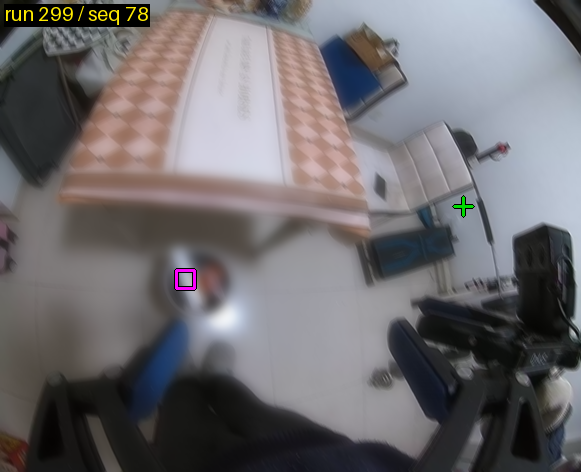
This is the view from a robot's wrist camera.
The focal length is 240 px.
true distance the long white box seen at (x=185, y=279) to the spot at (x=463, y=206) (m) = 2.061
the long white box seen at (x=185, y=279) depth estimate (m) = 0.736
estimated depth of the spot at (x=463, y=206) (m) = 1.656
